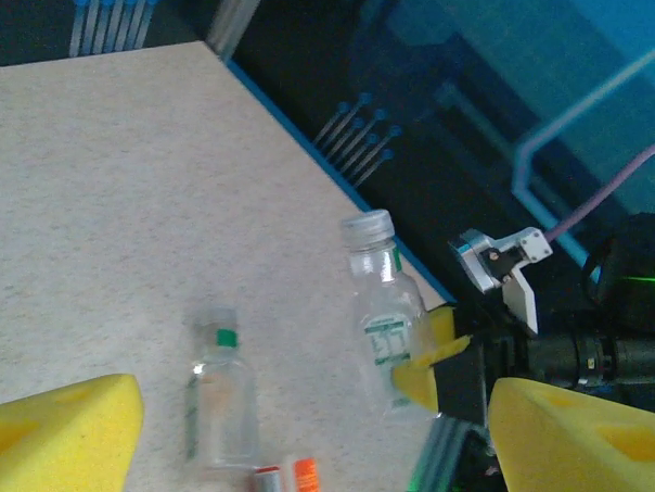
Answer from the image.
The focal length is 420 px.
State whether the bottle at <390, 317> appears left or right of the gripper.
right

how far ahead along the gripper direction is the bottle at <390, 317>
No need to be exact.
185 millimetres

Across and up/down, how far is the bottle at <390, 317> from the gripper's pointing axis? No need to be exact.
56 millimetres to the right and 116 millimetres down

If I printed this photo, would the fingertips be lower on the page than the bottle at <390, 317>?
yes

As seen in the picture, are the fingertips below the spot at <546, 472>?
no

